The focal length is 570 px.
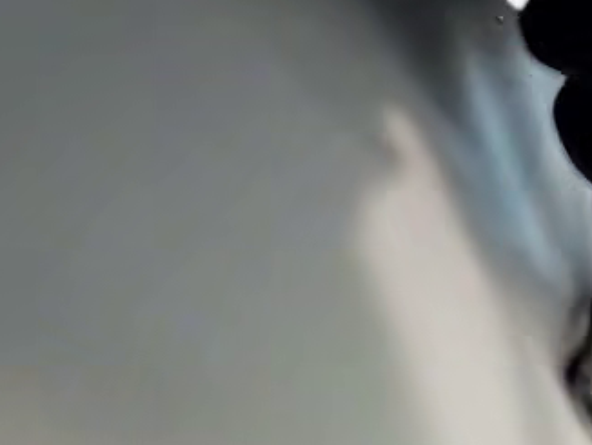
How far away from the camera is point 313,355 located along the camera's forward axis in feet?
0.276

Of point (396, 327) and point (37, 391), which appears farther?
point (396, 327)

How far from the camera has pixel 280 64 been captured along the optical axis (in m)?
0.083

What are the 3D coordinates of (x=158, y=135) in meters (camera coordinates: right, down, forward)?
(-0.015, -0.010, 0.071)

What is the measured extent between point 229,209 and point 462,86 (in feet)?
0.179

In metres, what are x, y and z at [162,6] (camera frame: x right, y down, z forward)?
(-0.016, -0.027, 0.076)

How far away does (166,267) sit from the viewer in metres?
0.067

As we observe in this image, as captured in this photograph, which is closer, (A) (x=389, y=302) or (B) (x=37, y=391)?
(B) (x=37, y=391)

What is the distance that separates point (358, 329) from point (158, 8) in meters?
0.052

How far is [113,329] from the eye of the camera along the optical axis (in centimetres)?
6.1

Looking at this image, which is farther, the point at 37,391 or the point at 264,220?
the point at 264,220

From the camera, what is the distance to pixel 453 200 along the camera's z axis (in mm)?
94

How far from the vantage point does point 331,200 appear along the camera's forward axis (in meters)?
0.082

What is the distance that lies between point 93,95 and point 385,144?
4.1 cm

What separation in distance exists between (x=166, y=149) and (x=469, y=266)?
57 mm

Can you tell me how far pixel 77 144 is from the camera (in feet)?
0.217

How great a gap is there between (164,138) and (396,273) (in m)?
0.042

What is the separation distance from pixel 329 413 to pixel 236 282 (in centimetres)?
2.9

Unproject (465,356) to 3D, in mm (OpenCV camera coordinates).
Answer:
(31, 25, 99)

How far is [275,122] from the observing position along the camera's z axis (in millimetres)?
80

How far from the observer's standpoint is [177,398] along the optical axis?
6.6 centimetres
